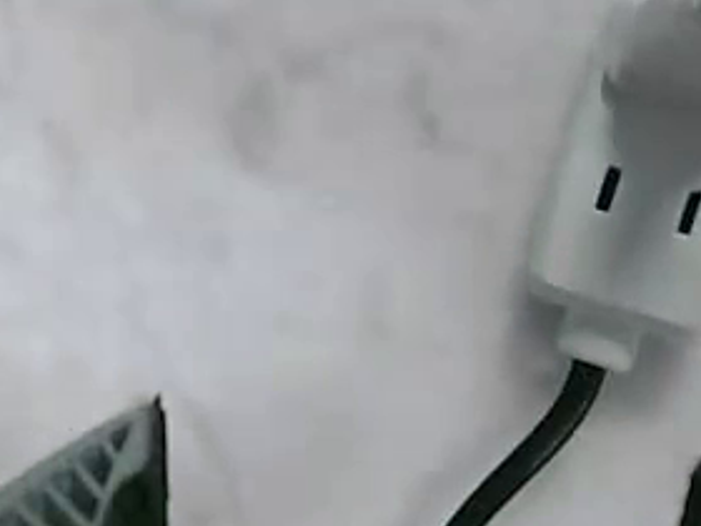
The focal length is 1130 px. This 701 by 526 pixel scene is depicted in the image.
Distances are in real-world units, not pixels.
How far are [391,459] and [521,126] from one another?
2.36 inches

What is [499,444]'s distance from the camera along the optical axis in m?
0.190

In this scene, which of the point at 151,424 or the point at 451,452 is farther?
the point at 451,452

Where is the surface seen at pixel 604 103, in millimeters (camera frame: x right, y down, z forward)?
(38, -24, 175)

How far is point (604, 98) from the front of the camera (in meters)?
0.175

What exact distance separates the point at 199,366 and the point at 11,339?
37mm

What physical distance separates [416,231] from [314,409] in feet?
0.116

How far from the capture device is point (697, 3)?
0.529 ft

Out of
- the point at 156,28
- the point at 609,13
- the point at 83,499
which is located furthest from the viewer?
the point at 156,28

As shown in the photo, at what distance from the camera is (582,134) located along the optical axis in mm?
177

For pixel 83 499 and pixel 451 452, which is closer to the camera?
pixel 83 499

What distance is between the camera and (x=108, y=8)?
207 mm

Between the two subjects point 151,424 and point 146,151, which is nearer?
point 151,424

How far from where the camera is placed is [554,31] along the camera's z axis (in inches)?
7.60

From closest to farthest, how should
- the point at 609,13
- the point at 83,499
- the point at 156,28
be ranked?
the point at 83,499 → the point at 609,13 → the point at 156,28

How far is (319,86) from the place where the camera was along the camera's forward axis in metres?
0.199

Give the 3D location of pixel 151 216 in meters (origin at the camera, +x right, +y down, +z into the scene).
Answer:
(-0.036, -0.008, 0.203)

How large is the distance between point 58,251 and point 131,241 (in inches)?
0.57

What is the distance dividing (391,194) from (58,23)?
0.235 feet

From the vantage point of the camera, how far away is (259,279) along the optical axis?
199 millimetres

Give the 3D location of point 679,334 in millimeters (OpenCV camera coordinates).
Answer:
(48, 10, 173)

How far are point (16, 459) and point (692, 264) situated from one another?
12.1cm

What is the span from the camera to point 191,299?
0.658 ft
